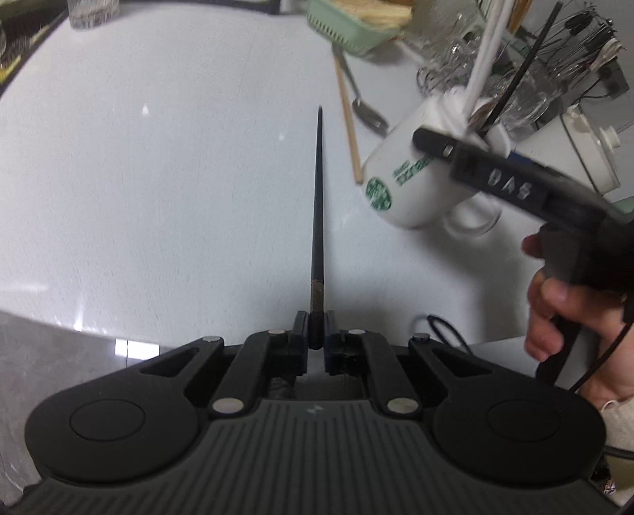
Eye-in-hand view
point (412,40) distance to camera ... 420 millimetres
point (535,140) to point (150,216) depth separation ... 196 millimetres
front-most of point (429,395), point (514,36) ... point (429,395)
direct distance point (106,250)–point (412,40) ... 557 millimetres
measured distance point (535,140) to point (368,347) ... 535 millimetres
